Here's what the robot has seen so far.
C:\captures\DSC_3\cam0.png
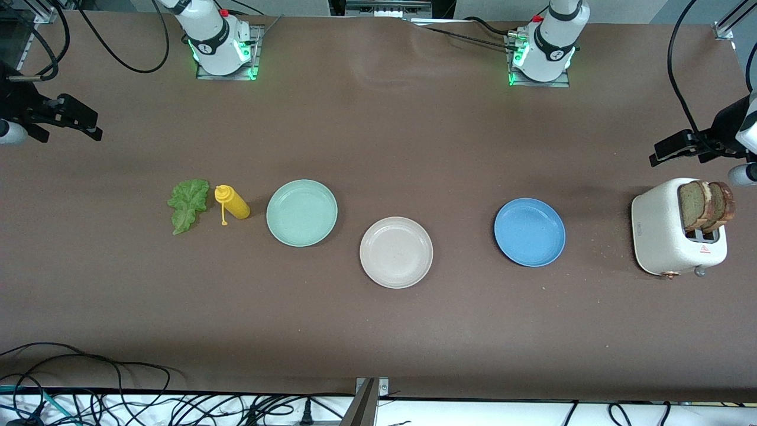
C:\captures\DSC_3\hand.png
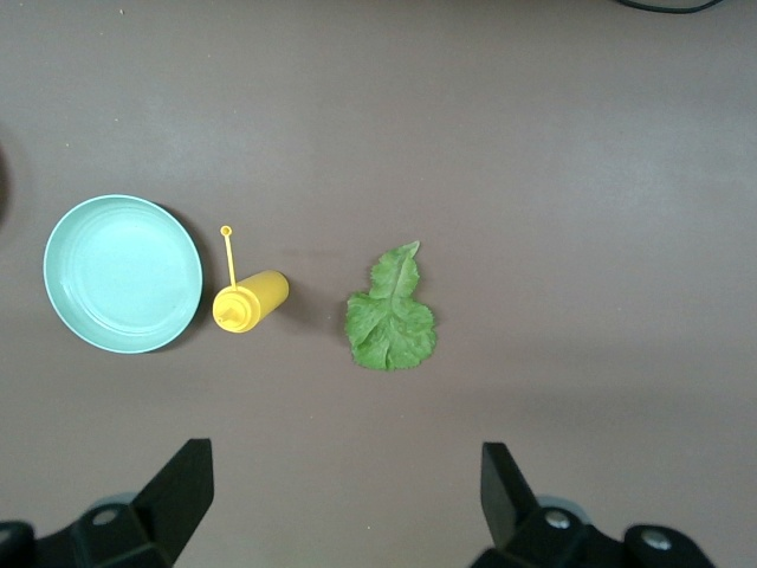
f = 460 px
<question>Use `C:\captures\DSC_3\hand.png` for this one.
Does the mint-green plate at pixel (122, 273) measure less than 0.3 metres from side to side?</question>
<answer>yes</answer>
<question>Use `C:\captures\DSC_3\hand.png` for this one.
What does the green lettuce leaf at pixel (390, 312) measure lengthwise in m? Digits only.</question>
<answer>0.142</answer>
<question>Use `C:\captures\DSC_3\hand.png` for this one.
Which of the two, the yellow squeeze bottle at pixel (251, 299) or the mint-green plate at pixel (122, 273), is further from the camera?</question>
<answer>mint-green plate</answer>
